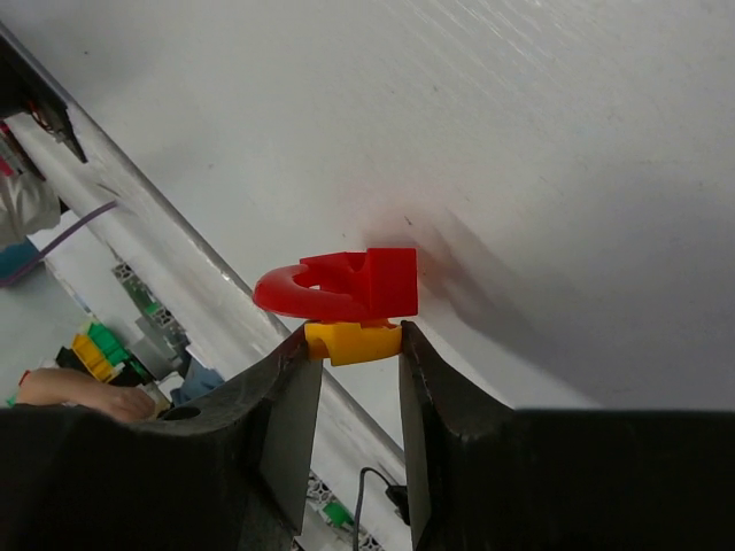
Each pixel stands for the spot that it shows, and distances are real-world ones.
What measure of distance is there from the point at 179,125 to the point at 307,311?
0.155 m

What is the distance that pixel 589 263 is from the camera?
10.2cm

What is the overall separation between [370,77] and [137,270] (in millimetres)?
808

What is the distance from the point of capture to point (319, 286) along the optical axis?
0.145 meters

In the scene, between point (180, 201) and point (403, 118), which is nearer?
point (403, 118)

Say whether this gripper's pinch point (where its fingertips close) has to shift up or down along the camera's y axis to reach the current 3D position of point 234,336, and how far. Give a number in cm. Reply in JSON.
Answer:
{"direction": "down", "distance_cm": 5.6}

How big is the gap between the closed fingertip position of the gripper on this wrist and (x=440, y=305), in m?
0.030

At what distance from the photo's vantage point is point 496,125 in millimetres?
97

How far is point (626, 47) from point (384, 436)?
28.5 cm

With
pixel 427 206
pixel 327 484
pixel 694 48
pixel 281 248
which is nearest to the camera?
pixel 694 48

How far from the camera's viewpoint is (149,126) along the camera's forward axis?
0.264 meters

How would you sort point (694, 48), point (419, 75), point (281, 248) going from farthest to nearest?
point (281, 248) > point (419, 75) > point (694, 48)

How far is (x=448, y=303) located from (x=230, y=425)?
10.2 centimetres

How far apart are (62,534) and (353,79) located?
0.373ft

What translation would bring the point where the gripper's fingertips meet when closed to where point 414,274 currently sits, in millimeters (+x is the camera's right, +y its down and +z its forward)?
(16, -18, -22)

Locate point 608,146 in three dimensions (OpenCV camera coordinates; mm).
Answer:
(43, -23, 83)

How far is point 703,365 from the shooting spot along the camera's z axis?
3.82 inches

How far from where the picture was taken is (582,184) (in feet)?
0.299

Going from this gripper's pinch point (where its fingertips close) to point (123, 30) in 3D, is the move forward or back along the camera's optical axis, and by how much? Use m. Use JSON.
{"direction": "forward", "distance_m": 0.056}

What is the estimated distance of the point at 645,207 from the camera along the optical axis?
0.085m

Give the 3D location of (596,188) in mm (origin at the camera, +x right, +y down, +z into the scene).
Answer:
(44, -17, 90)

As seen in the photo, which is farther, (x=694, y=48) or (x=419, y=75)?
(x=419, y=75)

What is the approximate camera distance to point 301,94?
0.459 ft

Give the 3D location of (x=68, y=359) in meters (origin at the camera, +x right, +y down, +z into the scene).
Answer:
(-1.421, 0.400, 2.057)

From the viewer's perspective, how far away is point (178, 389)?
101.8 cm

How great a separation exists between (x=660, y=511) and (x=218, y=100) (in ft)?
0.629
